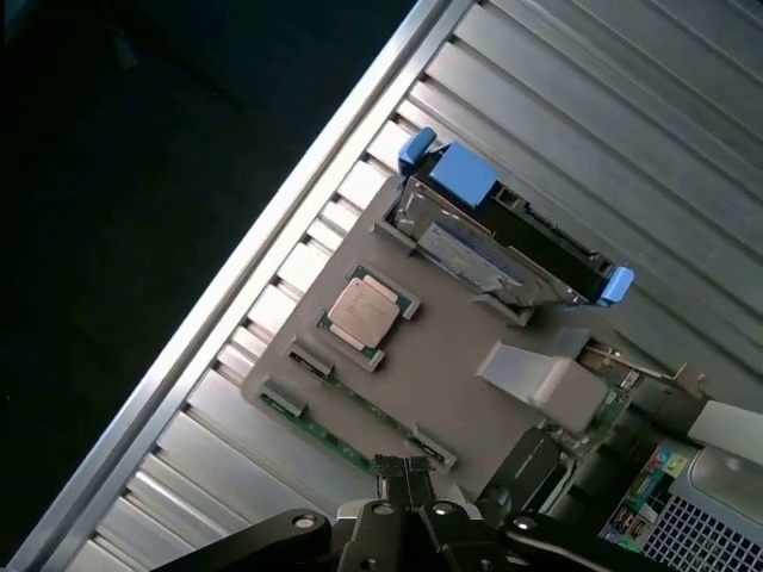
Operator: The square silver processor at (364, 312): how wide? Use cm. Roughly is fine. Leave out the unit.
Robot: 4
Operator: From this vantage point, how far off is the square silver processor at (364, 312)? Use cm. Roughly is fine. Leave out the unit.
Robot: 35
